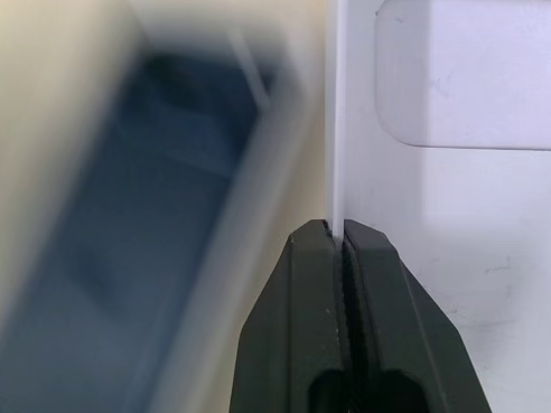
| the spot at (464, 121) depth (from camera) (meters) | 0.12 |
| the spot at (534, 83) depth (from camera) (meters) | 0.12 |
| the spot at (547, 363) depth (from camera) (meters) | 0.11 |
